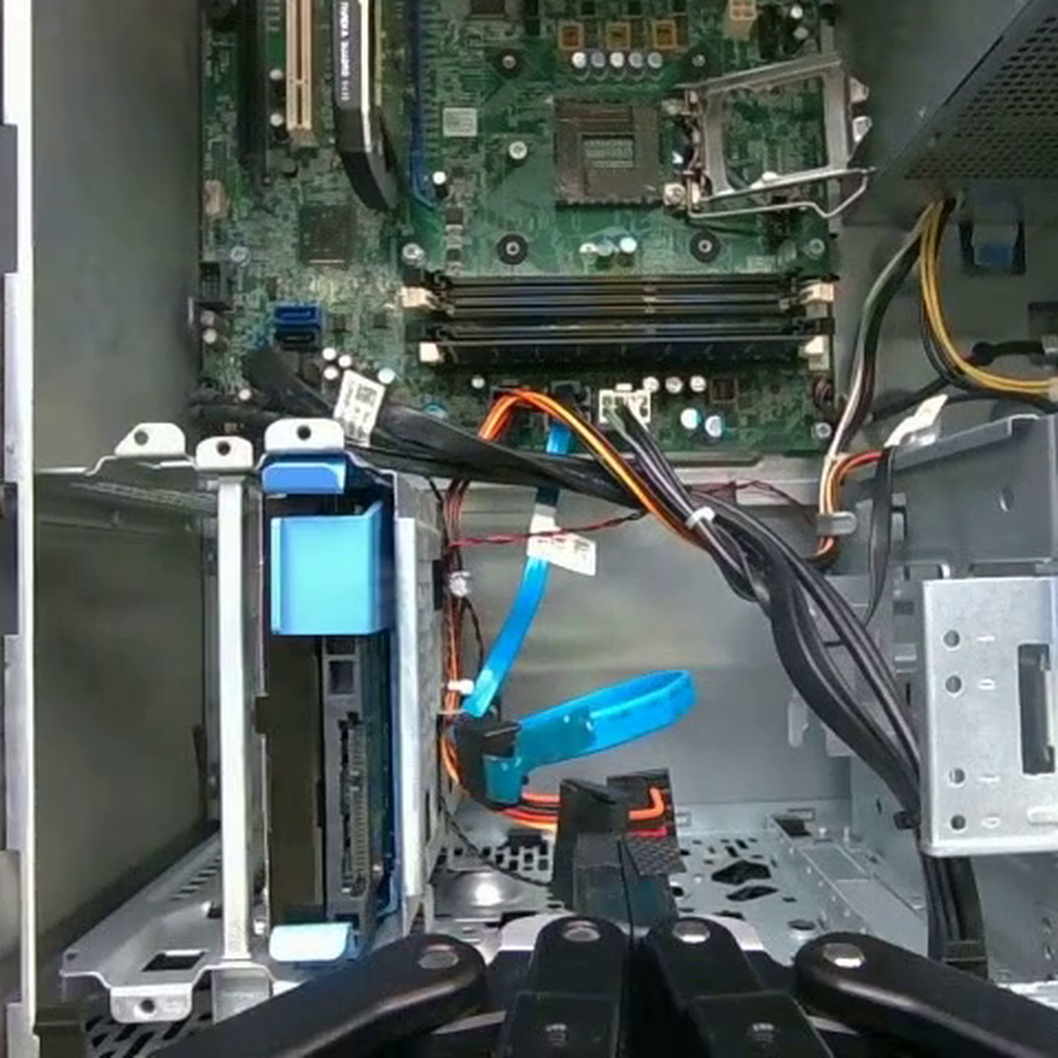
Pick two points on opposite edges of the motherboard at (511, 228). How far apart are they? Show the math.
Real size ≈ 24.1 cm
Edges: (203, 228), (827, 228)
Apparent size = 827 - 203 = 624 px
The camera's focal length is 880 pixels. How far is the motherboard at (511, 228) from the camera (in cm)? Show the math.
Distance = focal length * real size / apparent size = 880 * 24.1 / 624 = 34.0 cm
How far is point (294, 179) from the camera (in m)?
0.336
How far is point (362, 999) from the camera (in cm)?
9.7
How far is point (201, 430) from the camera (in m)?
0.325
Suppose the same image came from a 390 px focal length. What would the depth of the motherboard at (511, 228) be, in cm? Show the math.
Distance = focal length * real size / apparent size = 390 * 24.1 / 624 = 15.1 cm
